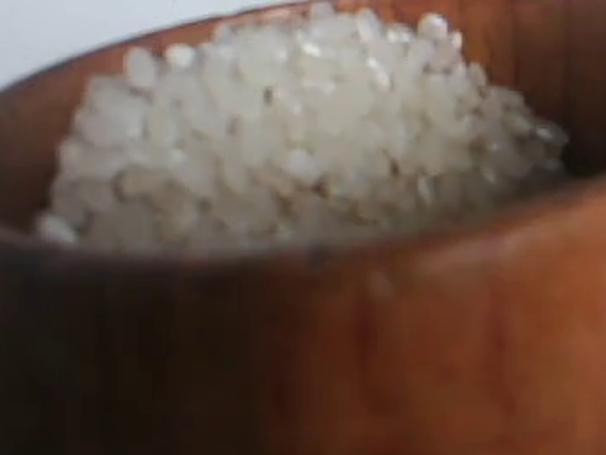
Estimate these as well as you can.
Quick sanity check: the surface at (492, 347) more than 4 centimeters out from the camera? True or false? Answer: true
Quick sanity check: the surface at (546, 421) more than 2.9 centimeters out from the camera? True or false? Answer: true
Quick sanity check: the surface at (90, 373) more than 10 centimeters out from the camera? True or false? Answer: false
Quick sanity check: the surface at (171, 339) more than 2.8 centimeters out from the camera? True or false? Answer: true
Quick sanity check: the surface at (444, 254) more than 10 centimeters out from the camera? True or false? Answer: false
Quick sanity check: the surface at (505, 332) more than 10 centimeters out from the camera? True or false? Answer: false
